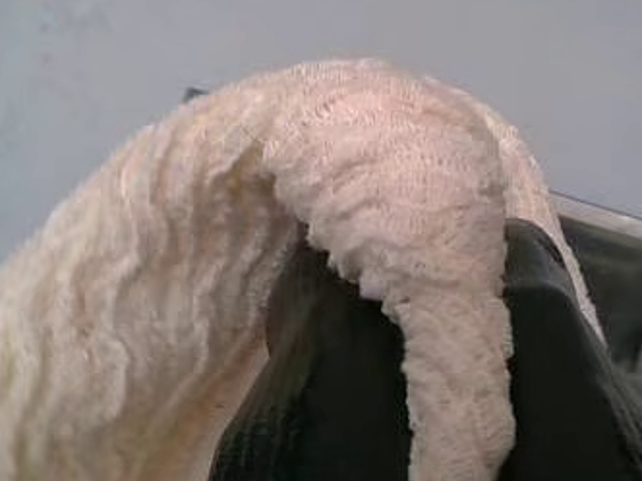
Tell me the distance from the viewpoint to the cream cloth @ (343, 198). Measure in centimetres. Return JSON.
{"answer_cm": 7.0}

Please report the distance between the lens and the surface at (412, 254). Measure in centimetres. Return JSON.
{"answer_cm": 6.4}

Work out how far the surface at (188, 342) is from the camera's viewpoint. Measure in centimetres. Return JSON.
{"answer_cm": 9.2}

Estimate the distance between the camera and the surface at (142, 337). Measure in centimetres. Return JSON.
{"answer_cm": 9.0}

